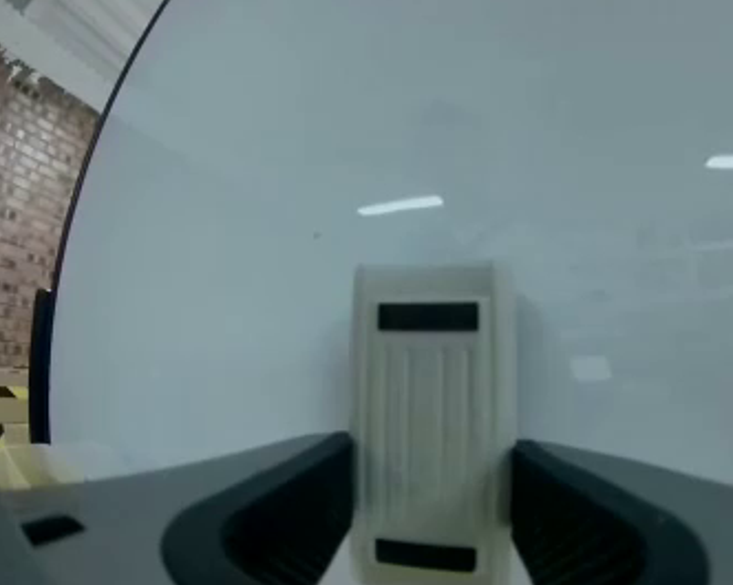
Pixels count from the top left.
Tell me how much more distant pixel column 179, row 129 is than pixel column 422, row 175. Report lengths in m. Answer in a sentence.
Answer:
Relative to the camera, pixel column 179, row 129 is deeper than pixel column 422, row 175 by 0.107m.
Pixel column 290, row 409 or the eraser at column 433, row 391: which one is nearer the camera? Answer in a sentence.
Answer:
Of pixel column 290, row 409 and the eraser at column 433, row 391, the shallower in depth is the eraser at column 433, row 391.
What's the camera depth reading for pixel column 243, row 305, in m? Tell me briefly.
Answer:
Measured from the camera, pixel column 243, row 305 is 0.188m away.
I want to know how far pixel column 270, row 171 is from the camera. Report lengths in m. Answer in a sentence.
Answer:
Relative to the camera, pixel column 270, row 171 sits at a depth of 0.199m.
What depth does the camera see pixel column 696, row 49 at, in m? Answer in a sentence.
Answer:
The picture puts pixel column 696, row 49 at a depth of 0.096m.
